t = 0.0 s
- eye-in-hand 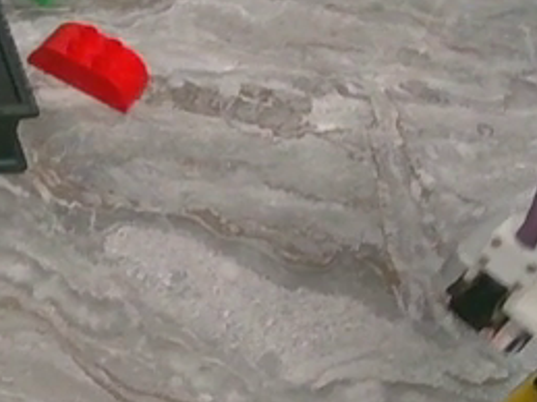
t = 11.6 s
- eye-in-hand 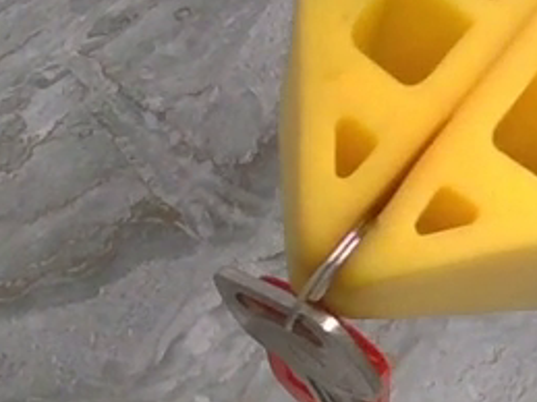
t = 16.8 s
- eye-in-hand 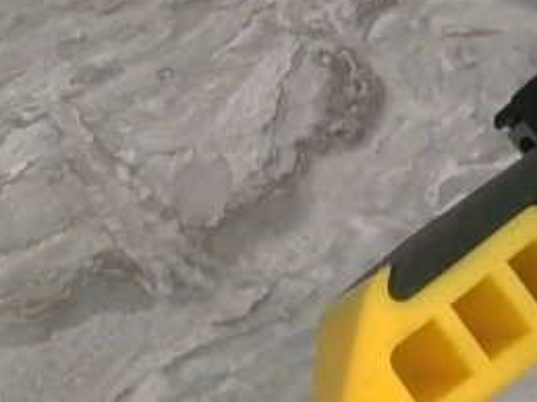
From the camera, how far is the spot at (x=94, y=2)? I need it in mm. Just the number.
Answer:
654
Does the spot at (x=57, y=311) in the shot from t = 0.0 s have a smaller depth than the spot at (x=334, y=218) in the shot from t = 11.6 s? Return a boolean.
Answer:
false
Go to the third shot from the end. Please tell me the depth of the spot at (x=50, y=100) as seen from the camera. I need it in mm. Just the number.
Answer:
450
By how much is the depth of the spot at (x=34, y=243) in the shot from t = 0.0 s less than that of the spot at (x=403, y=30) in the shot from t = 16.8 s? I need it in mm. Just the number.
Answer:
263
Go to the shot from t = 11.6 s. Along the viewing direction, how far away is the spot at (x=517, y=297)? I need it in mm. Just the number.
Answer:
100
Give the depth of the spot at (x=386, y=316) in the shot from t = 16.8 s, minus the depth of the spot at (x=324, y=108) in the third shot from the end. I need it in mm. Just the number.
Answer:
-410
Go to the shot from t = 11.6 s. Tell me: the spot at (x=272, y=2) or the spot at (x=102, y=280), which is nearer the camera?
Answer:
spot at (x=102, y=280)
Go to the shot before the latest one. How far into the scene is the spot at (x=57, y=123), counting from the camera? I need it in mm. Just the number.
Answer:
530
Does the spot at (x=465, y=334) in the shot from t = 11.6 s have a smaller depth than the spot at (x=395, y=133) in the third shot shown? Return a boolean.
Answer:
true
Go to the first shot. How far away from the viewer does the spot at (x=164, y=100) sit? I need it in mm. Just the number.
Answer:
485
